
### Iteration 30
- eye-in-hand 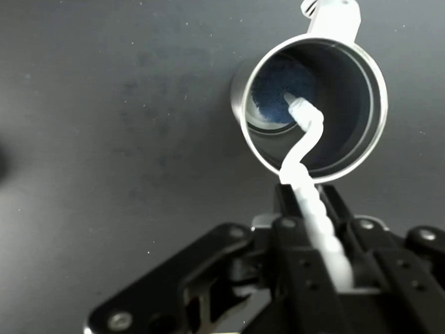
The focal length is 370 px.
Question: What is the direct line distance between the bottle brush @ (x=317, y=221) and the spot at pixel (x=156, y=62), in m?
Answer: 0.344

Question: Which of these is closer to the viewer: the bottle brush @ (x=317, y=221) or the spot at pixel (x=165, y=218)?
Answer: bottle brush @ (x=317, y=221)


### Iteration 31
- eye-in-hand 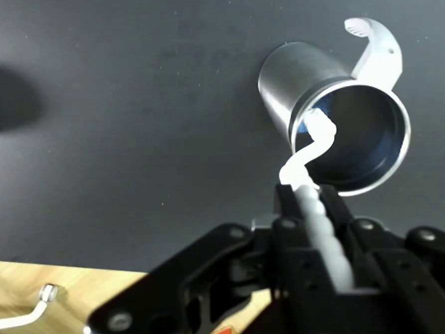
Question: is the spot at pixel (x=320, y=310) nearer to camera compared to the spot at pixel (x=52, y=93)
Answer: yes

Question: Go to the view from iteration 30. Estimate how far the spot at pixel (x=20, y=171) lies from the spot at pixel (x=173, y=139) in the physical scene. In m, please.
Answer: 0.194


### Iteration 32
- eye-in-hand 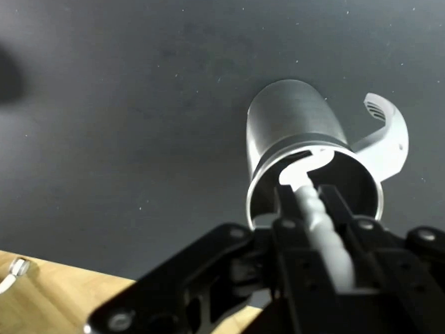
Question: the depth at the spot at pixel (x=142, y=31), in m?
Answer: 0.416

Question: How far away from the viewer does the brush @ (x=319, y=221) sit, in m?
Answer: 0.137

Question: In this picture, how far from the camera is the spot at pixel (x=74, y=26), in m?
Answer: 0.419

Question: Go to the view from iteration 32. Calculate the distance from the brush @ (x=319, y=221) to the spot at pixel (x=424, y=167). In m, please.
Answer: 0.395

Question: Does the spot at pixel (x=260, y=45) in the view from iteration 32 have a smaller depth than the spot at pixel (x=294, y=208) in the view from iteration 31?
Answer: no

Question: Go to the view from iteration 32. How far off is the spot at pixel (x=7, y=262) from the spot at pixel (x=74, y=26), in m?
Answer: 1.388

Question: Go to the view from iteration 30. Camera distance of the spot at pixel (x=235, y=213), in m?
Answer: 0.473

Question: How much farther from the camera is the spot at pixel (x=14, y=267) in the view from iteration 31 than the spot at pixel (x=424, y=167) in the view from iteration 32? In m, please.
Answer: 1.032

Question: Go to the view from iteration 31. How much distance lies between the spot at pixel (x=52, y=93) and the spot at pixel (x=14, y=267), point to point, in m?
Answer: 1.276

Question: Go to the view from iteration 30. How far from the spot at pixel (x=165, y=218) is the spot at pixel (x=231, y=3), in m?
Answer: 0.271

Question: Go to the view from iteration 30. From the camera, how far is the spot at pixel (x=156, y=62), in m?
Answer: 0.430

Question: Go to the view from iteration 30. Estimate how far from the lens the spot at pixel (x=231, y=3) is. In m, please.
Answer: 0.413

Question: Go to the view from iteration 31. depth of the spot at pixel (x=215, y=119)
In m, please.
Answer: 0.494

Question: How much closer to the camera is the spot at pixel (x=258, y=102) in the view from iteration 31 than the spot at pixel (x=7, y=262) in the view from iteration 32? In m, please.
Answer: 1.015

